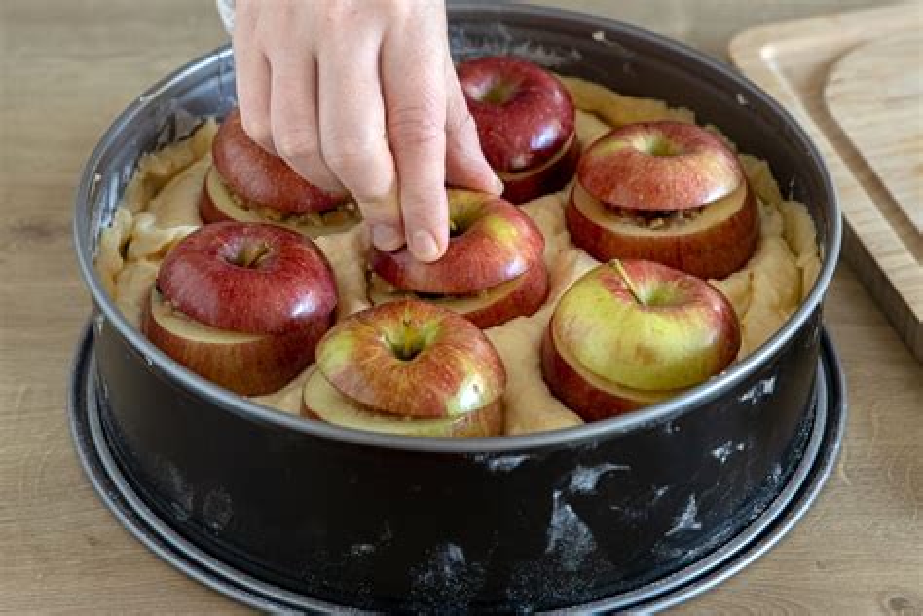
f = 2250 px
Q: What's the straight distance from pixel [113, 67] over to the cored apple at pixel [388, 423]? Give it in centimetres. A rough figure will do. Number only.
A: 36
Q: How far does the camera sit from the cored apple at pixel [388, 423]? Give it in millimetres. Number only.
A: 754
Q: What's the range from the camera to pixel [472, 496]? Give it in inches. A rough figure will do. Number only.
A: 29
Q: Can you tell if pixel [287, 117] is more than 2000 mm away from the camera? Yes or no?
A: No
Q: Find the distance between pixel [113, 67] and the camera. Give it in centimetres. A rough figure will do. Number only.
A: 105
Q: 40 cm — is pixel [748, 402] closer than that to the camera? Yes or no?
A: No
